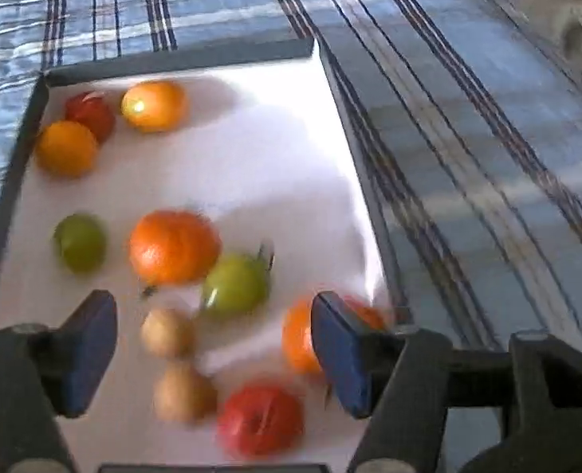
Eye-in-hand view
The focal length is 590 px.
> Judging by depth only, is the surface at (306, 447) nearer to the viewer than the surface at (159, 173)? Return a boolean.
True
> How far away does the surface at (389, 293) sit from the point where this was shot (millimeters)?
235 millimeters.
> 600 millimeters: is the surface at (384, 233) farther than that from the camera? Return a boolean.
False
> Does the gap between the lens and the surface at (341, 277) exceed 120 millimeters? Return a boolean.
True
